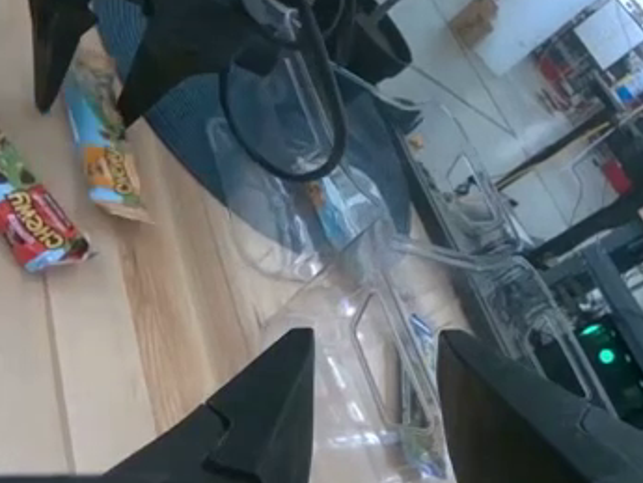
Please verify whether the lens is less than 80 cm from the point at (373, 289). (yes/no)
Yes.

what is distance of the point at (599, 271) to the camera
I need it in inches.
122.2

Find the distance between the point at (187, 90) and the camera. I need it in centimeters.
47.6

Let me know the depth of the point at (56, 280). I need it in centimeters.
29.8

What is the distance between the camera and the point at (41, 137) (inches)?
13.6

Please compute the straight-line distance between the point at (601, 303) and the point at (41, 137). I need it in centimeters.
325.7

